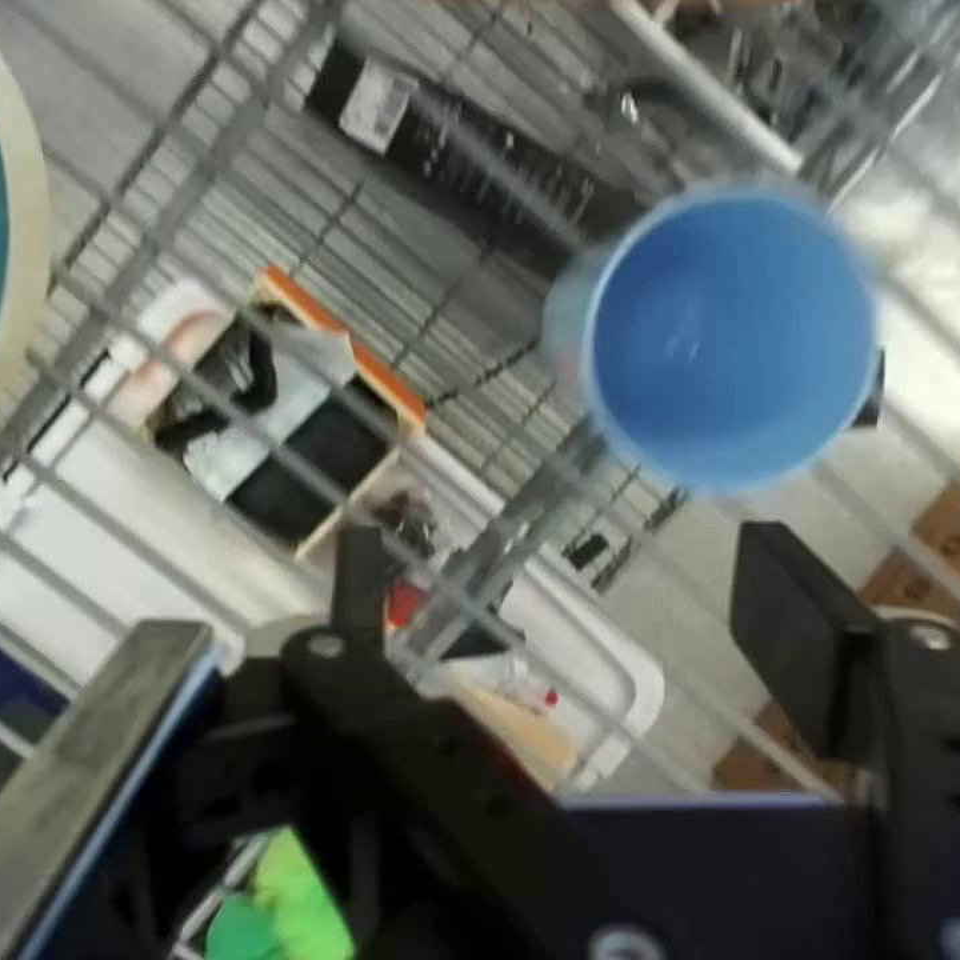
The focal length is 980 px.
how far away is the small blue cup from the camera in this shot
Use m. about 0.19 m
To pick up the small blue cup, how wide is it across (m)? about 0.05 m
